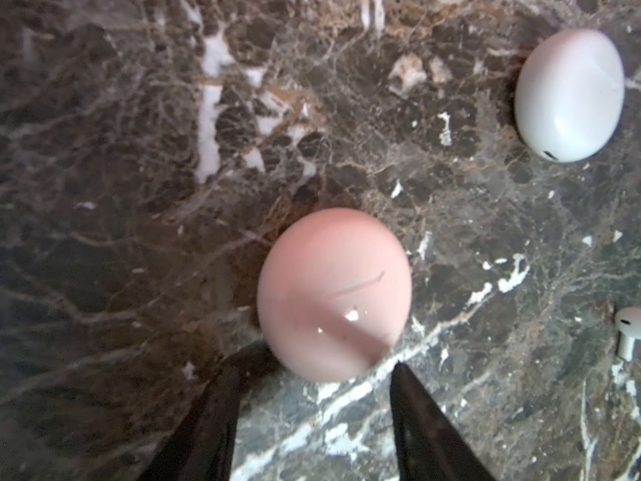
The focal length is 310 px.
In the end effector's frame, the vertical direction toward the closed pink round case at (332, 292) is up.
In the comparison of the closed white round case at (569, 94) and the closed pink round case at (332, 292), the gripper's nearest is the closed pink round case.
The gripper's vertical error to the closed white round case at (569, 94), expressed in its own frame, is 69 mm up.
